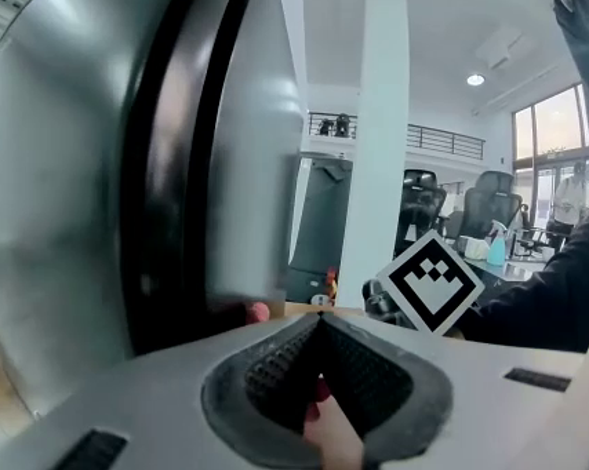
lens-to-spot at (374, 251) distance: 0.9 m.
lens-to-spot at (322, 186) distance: 1.3 m.
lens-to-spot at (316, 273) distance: 1.4 m.
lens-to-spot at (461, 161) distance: 5.2 m.
